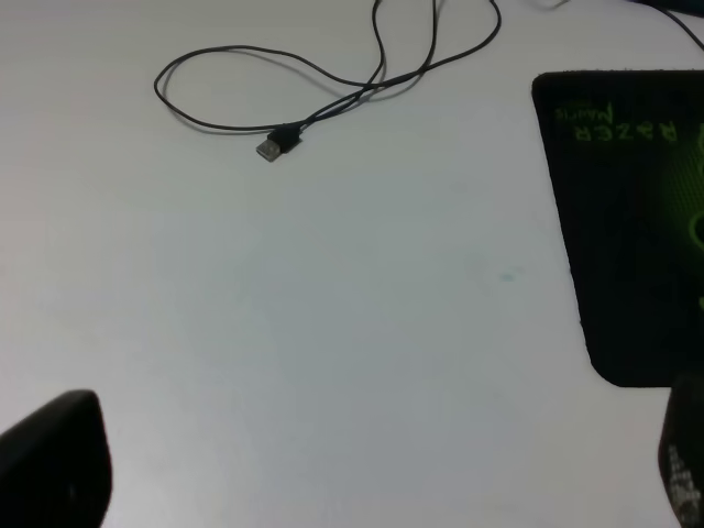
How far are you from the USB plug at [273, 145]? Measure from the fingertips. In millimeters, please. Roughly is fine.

356 mm.

